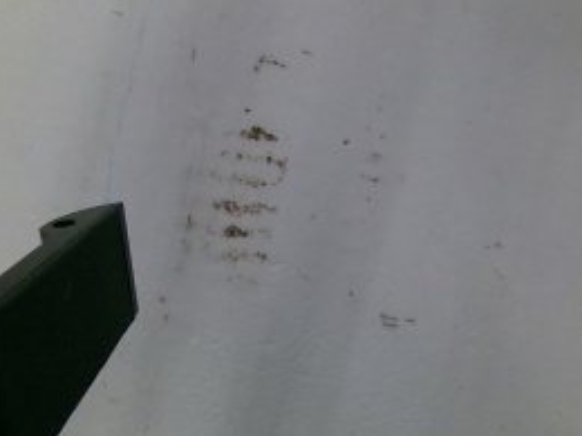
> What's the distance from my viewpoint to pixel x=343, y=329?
22.1 cm
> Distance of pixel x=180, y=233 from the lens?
22.4 cm
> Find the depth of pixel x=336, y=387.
22.1 cm
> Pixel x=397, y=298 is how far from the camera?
22.0 cm
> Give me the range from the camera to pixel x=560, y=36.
21.7 cm
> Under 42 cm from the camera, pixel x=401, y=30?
yes
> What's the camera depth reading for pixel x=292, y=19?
22.2 cm
